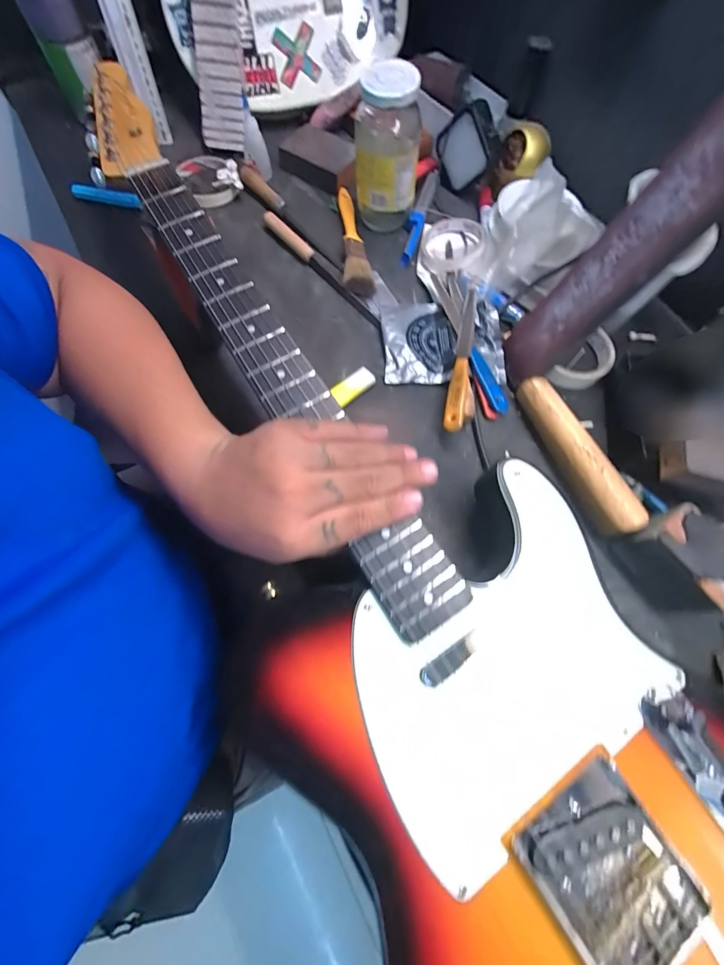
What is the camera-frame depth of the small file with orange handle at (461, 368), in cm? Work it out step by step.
Edge pixels: (476, 291), (451, 432)
Physical size parallel to the image plane: about 15.4 cm
Apparent size = sqrt((476 - 451)^2 + (432 - 291)^2) = 143 px
Focal length: about 360 px
Depth = focal length * physical size / apparent size = 360 * 15.4 / 143 = 38.8 cm
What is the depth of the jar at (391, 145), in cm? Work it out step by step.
Edge pixels: (387, 59), (387, 232)
Physical size parallel to the image plane: about 20.2 cm
Apparent size = 232 - 59 = 173 px
Depth = focal length * physical size / apparent size = 360 * 20.2 / 173 = 42.0 cm
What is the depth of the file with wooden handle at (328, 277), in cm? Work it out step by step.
Edge pixels: (263, 215), (379, 321)
Physical size parallel to the image plane: about 19.2 cm
Apparent size = sqrt((379 - 263)^2 + (321 - 215)^2) = 157 px
Depth = focal length * physical size / apparent size = 360 * 19.2 / 157 = 44.0 cm
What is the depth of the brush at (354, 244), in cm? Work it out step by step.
Edge pixels: (339, 189), (366, 298)
Physical size parallel to the image plane: about 14.3 cm
Apparent size = sqrt((366 - 339)^2 + (298 - 189)^2) = 112 px
Depth = focal length * physical size / apparent size = 360 * 14.3 / 112 = 46.0 cm
